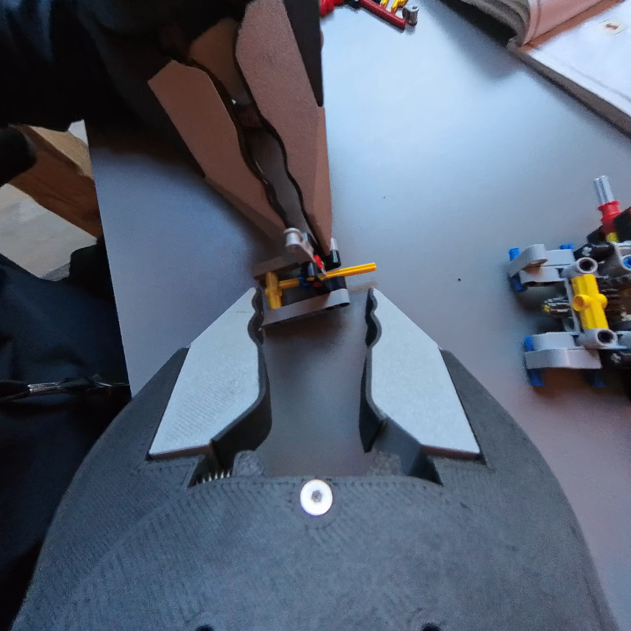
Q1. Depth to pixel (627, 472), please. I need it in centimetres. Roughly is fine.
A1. Depth: 11 centimetres.

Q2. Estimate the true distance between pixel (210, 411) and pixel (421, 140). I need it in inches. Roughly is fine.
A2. 8 inches or so.

